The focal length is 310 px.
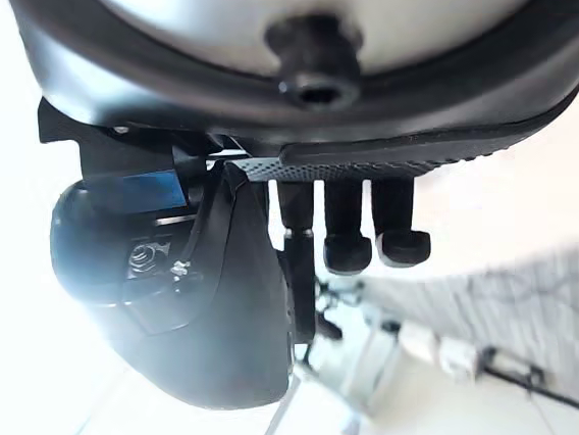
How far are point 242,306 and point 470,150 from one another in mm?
59

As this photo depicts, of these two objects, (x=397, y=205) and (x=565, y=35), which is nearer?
(x=565, y=35)

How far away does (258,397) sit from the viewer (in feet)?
0.264

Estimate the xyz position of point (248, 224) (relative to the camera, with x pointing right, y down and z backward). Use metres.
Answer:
(-0.009, 0.002, -0.068)

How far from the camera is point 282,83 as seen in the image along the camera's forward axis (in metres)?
0.046

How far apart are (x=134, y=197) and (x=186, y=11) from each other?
0.031 meters

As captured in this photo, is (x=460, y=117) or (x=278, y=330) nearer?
(x=460, y=117)

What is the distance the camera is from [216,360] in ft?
0.217

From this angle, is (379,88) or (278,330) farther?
(278,330)

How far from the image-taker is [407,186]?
127mm

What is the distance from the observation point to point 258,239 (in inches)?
2.77

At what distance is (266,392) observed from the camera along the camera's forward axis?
0.082 meters

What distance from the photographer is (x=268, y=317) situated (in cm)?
7.4

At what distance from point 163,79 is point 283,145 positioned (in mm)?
26

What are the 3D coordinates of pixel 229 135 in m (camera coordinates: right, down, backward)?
(-0.011, -0.014, -0.055)

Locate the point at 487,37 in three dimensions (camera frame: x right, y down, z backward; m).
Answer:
(0.030, -0.027, -0.047)

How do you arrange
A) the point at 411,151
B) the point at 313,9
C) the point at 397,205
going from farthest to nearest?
the point at 397,205 > the point at 411,151 > the point at 313,9

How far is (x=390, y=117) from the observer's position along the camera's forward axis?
53 mm

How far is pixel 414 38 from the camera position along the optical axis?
0.045m

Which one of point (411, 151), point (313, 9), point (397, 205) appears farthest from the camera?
point (397, 205)

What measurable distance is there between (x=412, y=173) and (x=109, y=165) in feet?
0.244

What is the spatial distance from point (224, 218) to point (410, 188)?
0.093m
